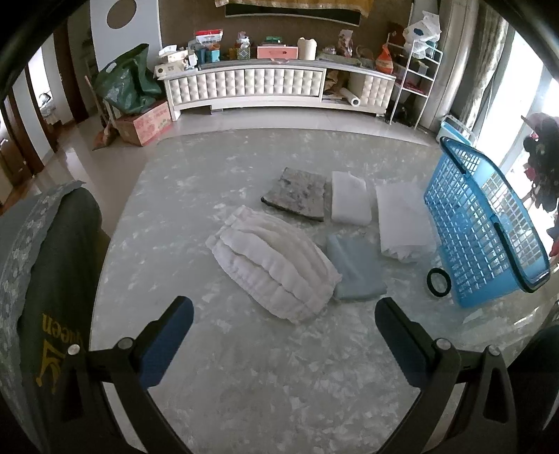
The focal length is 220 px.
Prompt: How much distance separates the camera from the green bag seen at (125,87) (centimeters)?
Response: About 83.1 cm.

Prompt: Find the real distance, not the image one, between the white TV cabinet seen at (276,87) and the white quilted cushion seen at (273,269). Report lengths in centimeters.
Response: About 144.8 cm.

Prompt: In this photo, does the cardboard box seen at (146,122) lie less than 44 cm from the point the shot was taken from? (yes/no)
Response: No.

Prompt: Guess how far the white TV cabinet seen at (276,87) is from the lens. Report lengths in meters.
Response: About 1.266 m.

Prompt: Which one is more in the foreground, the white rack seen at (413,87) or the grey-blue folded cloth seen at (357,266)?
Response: The grey-blue folded cloth.

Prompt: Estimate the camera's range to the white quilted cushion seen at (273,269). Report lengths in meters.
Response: About 0.230 m.

